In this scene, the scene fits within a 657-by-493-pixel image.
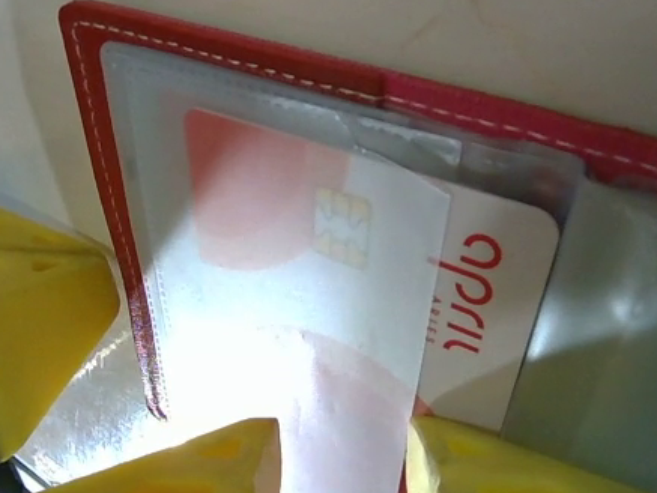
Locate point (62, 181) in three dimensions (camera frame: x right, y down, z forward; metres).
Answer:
(-0.060, -0.015, 0.133)

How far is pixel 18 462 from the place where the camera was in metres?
0.30

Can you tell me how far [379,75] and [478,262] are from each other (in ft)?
0.09

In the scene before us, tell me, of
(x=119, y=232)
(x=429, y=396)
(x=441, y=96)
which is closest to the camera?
(x=441, y=96)

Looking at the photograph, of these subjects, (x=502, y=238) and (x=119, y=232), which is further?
(x=119, y=232)

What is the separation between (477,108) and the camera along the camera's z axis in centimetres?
6.7

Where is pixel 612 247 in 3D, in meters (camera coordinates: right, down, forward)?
(0.031, 0.000, 0.064)

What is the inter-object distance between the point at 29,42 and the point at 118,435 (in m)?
0.13

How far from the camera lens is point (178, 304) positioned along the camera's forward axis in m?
0.12

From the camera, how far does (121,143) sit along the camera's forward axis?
4.18 inches

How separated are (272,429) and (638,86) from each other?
6.5 centimetres

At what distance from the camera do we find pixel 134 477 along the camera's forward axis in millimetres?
72

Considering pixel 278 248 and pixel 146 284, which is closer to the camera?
pixel 278 248

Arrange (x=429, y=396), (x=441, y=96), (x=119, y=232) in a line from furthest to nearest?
1. (x=119, y=232)
2. (x=429, y=396)
3. (x=441, y=96)

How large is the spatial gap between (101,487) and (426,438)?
42 mm

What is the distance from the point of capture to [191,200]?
0.326 feet

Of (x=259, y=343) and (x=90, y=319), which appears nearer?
(x=259, y=343)

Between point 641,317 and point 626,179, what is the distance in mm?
16

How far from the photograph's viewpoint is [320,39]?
0.08 meters

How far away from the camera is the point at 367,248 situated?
0.08 metres

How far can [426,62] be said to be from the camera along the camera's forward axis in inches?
2.72

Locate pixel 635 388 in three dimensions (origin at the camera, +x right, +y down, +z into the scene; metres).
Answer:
(0.037, 0.017, 0.071)

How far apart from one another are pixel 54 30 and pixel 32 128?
3.0 cm
